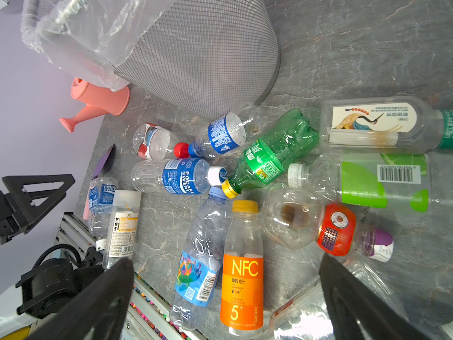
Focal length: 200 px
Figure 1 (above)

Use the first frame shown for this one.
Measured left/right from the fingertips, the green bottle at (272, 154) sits 7cm right.
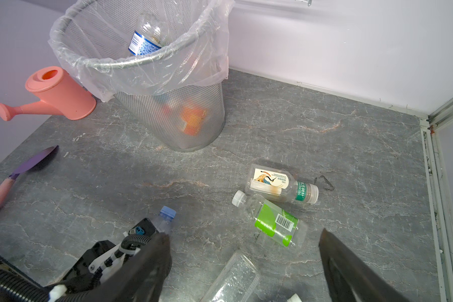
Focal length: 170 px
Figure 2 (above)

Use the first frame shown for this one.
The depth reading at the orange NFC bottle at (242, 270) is 27cm.
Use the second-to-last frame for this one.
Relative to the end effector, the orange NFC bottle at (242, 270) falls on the right.
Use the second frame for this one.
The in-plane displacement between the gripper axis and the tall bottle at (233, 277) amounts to 2cm left and 24cm down.
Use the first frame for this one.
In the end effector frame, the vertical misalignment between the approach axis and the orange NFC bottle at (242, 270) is 16cm down.
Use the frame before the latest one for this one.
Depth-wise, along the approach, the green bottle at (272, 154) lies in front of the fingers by 19cm.
